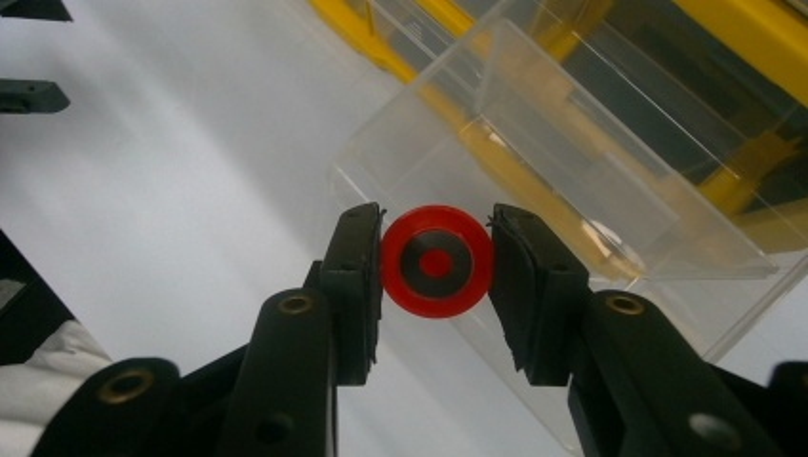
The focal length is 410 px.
[request] will need to grip the red disc near 435,218, how wide is it
Tell me briefly.
[reply] The red disc near 435,218: about 2.4 centimeters.
[request] From this vantage point, how far off is the red disc near 435,218? Tell me briefly.
[reply] Close to 8.9 centimeters.
